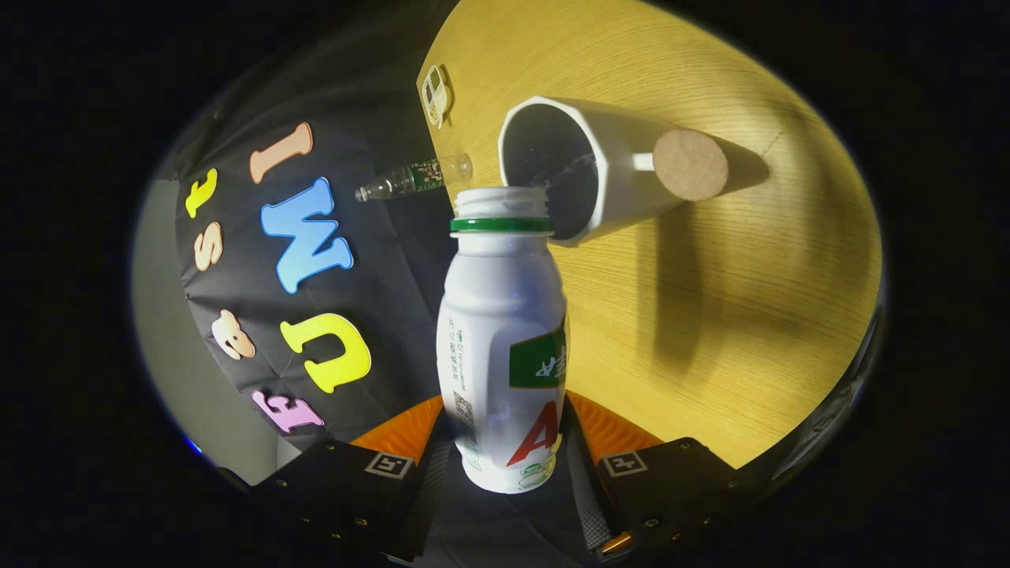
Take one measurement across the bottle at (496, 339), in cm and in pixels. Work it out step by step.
Physical size ≈ 4.9 cm
Endpoints: (436, 339), (564, 341)
Apparent size = √((564 − 436)² + (341 − 339)²) = 128 px
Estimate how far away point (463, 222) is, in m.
0.086
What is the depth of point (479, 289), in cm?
8.5
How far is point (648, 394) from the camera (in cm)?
24.0
